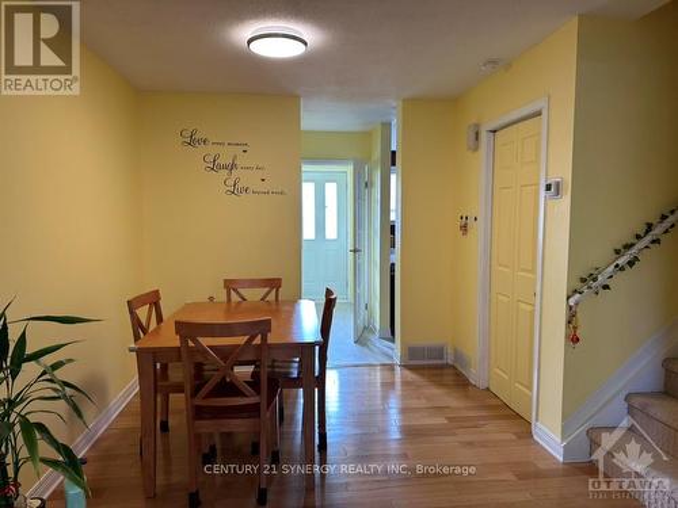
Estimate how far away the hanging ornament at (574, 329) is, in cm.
242.4
